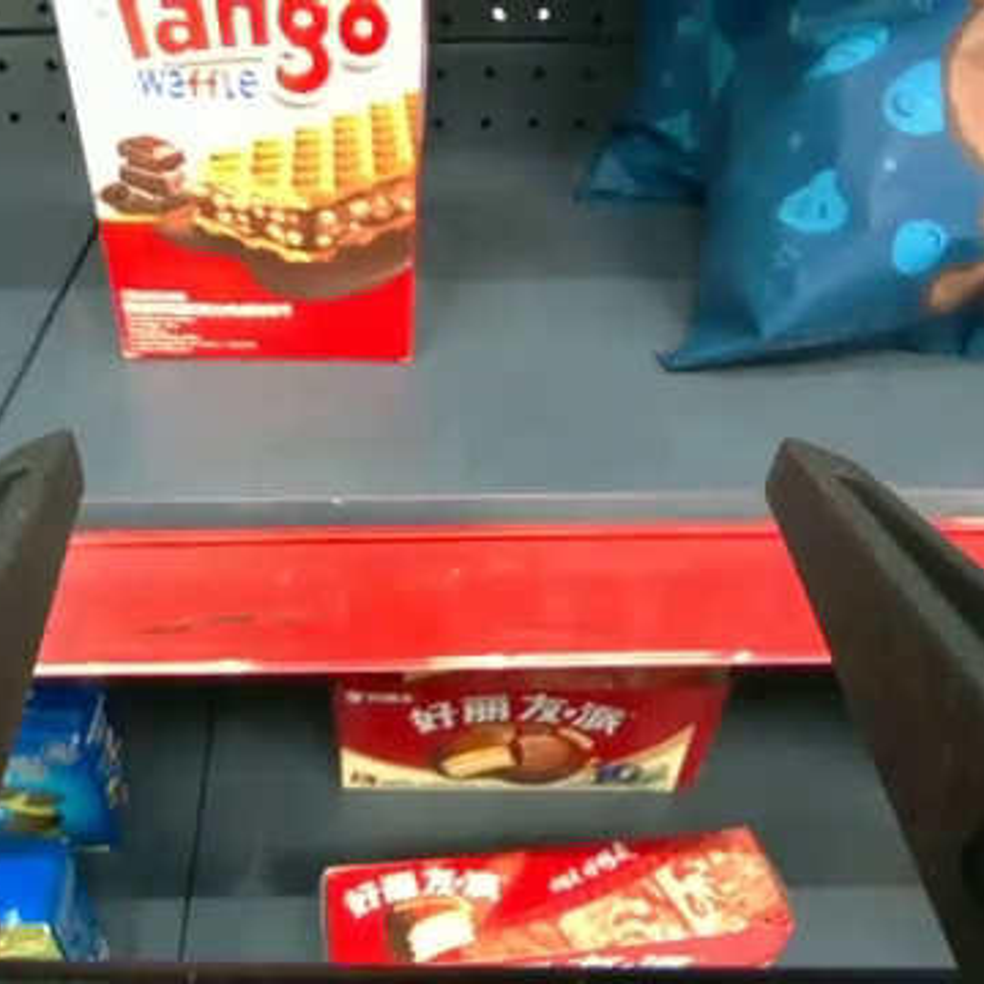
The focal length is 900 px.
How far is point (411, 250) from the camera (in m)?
0.315
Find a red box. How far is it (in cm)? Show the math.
Pixel: (673, 900)
Edges: (323, 897), (785, 897)
Apparent size = 785 - 323 = 462 px
Actual size: about 25.2 cm
Distance = focal length * actual size / apparent size = 900 * 25.2 / 462 = 49.1 cm
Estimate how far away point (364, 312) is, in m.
0.320
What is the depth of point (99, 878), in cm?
59.3
